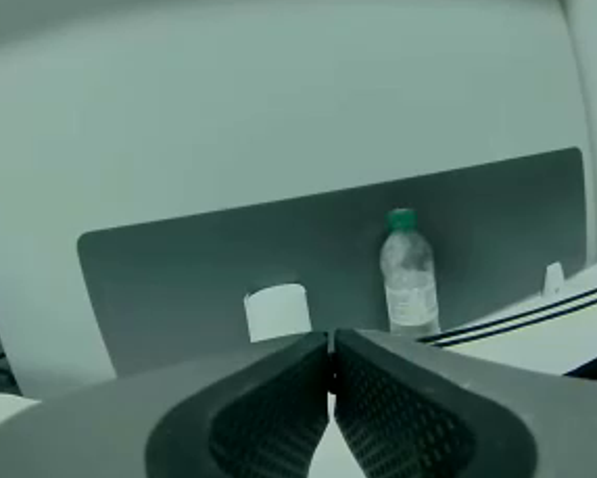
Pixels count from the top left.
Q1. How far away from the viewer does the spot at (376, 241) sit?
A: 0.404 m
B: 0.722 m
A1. A

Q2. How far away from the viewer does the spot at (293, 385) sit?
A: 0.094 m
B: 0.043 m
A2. A

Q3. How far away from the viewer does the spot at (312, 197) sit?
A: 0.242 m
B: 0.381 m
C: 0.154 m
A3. B

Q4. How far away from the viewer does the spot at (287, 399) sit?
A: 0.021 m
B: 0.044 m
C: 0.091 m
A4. C

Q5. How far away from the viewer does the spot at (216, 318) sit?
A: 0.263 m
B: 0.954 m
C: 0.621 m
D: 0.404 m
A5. D

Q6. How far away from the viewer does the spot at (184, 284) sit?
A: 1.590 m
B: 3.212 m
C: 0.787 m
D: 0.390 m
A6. D

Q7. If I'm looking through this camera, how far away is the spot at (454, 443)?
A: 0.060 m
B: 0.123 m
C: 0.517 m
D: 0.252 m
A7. A

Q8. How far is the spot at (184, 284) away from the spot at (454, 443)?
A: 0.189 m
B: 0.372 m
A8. B

